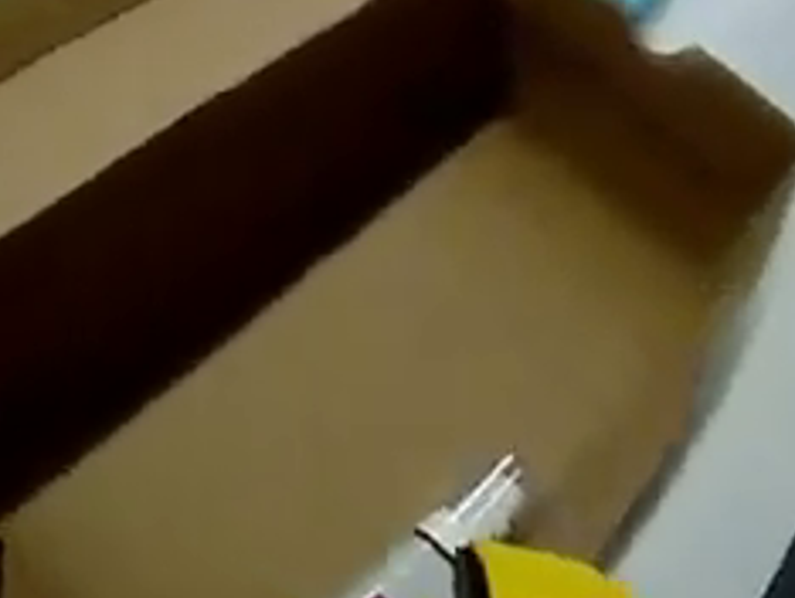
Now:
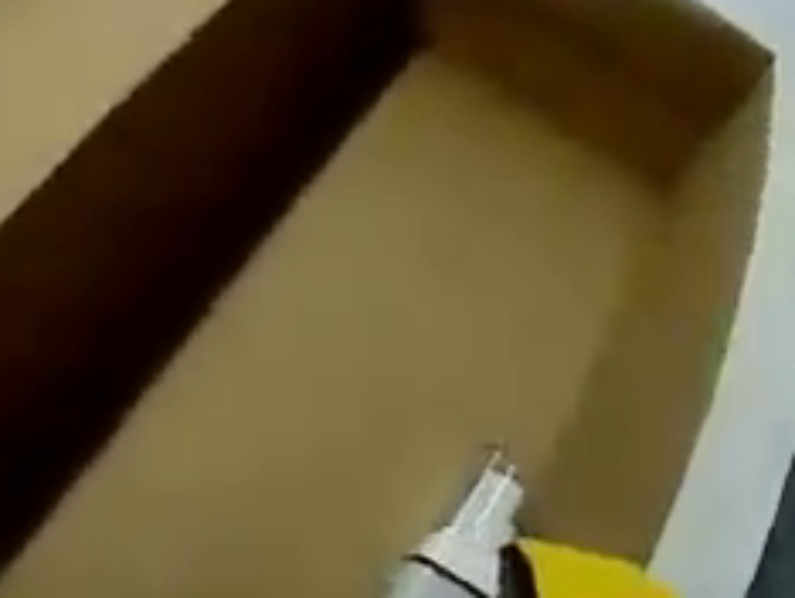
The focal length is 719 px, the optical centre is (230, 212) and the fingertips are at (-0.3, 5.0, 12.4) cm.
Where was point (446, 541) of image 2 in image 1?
[447, 523]
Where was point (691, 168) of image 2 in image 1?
[730, 239]
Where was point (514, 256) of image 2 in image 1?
[555, 299]
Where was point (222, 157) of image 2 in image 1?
[307, 168]
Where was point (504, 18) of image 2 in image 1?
[577, 89]
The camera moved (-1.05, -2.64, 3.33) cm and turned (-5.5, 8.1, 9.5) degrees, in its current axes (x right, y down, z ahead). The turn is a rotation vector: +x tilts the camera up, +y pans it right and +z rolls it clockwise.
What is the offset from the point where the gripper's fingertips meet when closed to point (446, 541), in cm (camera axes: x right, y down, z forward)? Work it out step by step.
Match in image 1: (447, 523)
Lens distortion: too large to triangulate
Estimated depth: about 17.3 cm
Right of the camera: about 5.8 cm
Down from the camera: about 8.9 cm
Offset = (right, down, depth) - fingertips = (5.8, 8.9, 17.3) - (-0.3, 5.0, 12.4) = (6.1, 3.9, 4.9) cm
Between the fingers? no
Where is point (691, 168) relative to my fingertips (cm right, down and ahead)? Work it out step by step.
Match in image 1: (730, 239)
Lens distortion: too large to triangulate
Estimated depth: about 23.7 cm
Right of the camera: about 17.9 cm
Down from the camera: about -1.7 cm
Offset = (right, down, depth) - fingertips = (17.9, -1.7, 23.7) - (-0.3, 5.0, 12.4) = (18.2, -6.7, 11.3) cm
Between the fingers? no
